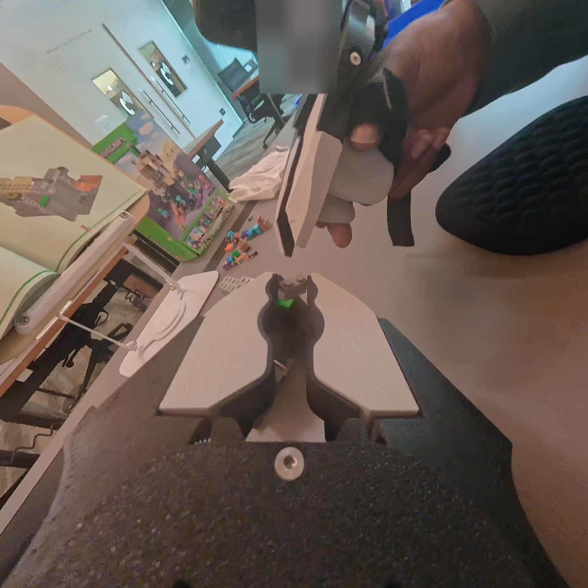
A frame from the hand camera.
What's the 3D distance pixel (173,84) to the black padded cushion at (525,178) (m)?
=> About 6.44 m
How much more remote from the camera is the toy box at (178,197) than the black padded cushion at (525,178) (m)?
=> About 0.34 m
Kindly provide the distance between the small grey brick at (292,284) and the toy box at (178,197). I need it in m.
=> About 0.54 m
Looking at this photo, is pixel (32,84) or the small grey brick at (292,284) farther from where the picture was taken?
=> Pixel (32,84)
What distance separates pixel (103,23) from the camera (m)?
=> About 3.82 m
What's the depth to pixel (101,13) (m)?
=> About 3.79 m
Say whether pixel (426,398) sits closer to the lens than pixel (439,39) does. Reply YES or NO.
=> YES
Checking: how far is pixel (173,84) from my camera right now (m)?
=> About 4.70 m
